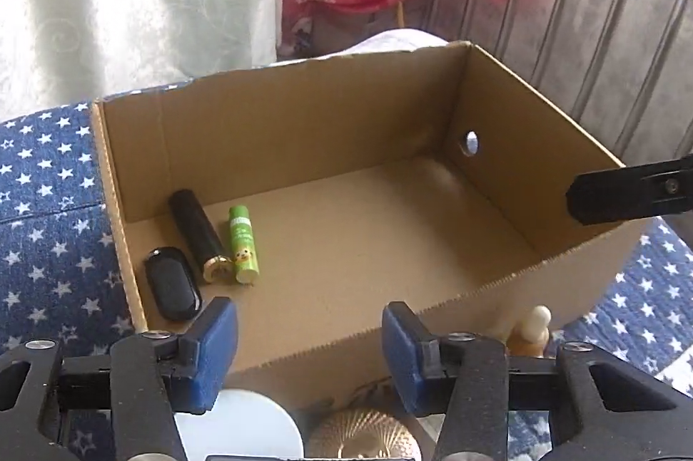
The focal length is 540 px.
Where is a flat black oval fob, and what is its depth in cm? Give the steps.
Position in the image: (171, 283)
Edge pixels: (152, 293), (195, 279)
Span in the image = √((195 − 152)² + (293 − 279)²) = 45 px
True span ≈ 2.9 cm
Distance = focal length × true span ÷ span in the image = 540 × 2.9 ÷ 45 = 34.8 cm
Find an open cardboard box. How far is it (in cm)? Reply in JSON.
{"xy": [516, 116], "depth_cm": 38.8}
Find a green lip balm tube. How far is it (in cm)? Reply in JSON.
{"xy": [243, 244], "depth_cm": 35.6}
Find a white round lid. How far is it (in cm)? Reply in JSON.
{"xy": [238, 422], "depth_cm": 17.3}
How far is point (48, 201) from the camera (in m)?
0.39
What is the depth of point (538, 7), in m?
1.20
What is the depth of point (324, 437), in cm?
23.1
